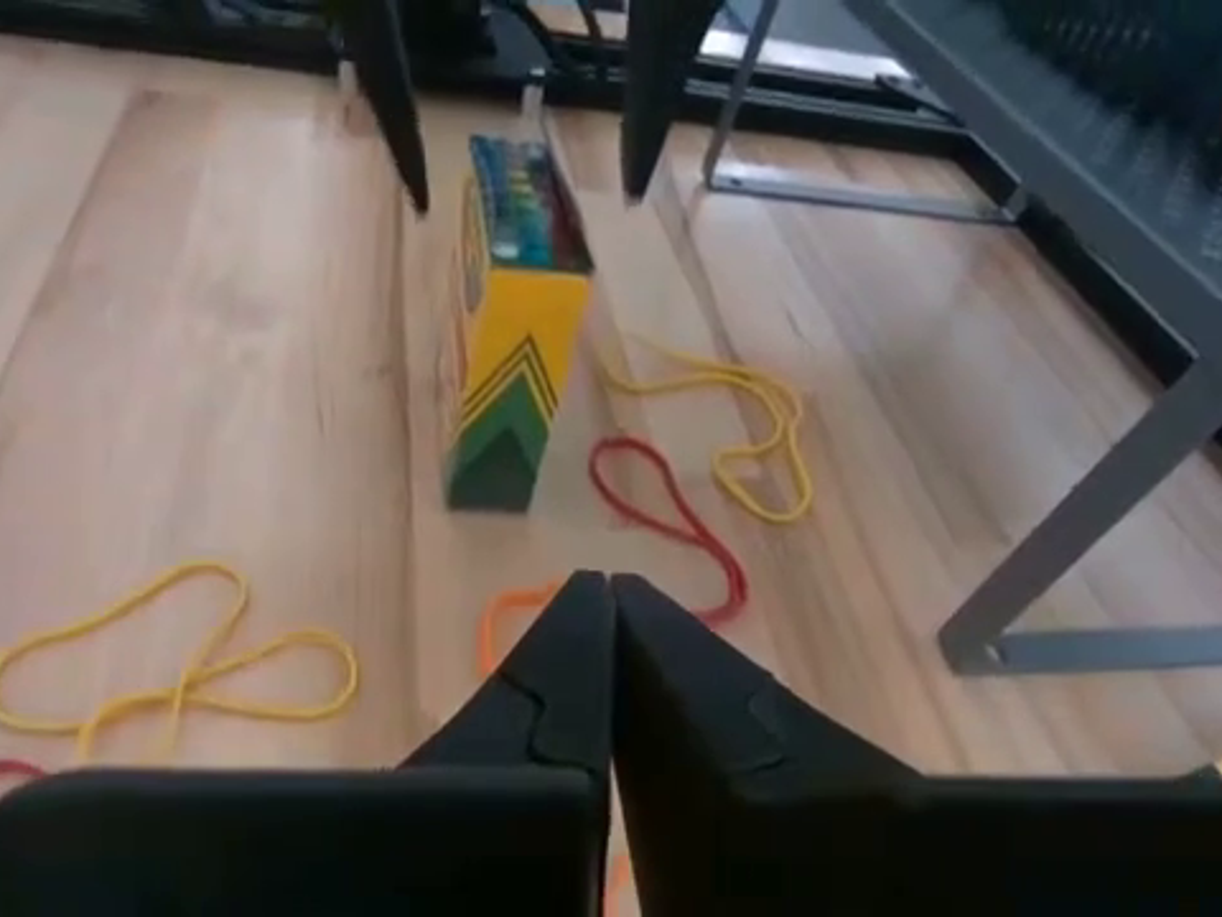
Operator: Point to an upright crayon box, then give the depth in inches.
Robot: x=505, y=322, 8.6in
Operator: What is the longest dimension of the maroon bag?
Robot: no maroon bag visible
